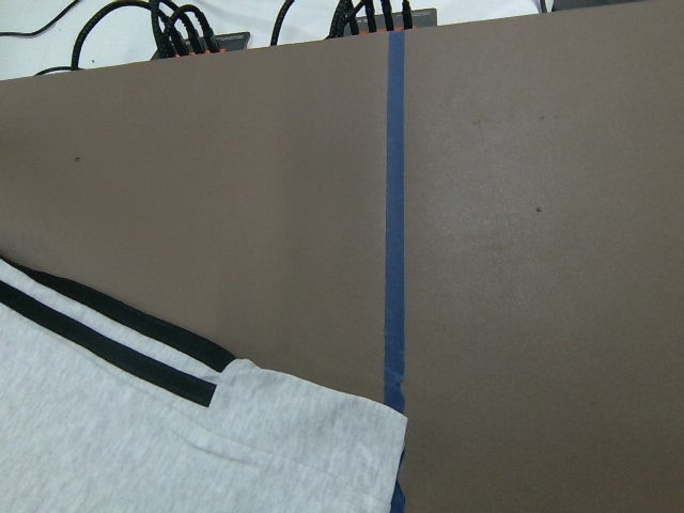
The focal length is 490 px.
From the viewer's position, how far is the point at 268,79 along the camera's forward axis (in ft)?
1.090

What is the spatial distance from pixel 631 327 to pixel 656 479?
66 millimetres

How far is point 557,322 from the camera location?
241 mm

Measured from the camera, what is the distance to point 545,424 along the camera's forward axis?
225mm

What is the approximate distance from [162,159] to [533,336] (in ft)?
0.813

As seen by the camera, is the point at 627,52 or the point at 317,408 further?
the point at 627,52

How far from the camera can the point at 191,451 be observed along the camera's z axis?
24.7cm

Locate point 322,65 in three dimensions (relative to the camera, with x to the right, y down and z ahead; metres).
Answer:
(-0.014, -0.126, 0.328)

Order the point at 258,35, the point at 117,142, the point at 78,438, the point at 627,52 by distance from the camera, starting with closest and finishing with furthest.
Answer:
1. the point at 78,438
2. the point at 627,52
3. the point at 117,142
4. the point at 258,35

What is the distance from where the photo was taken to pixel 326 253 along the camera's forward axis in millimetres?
277

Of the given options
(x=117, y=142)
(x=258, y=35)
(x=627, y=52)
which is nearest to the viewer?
(x=627, y=52)

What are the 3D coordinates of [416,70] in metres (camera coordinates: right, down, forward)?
(0.046, -0.117, 0.313)

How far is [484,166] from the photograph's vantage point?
0.917 ft

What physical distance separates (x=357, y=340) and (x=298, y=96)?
16.6 centimetres

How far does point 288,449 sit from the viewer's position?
23.9cm

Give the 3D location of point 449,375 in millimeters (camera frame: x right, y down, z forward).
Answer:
(52, 59, 241)

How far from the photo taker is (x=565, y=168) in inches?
10.63

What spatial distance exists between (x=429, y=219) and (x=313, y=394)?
11.2 cm

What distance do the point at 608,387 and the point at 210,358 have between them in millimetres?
196

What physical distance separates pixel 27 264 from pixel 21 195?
54 mm

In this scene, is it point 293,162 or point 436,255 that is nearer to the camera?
point 436,255

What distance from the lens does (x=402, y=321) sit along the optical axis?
0.255 meters
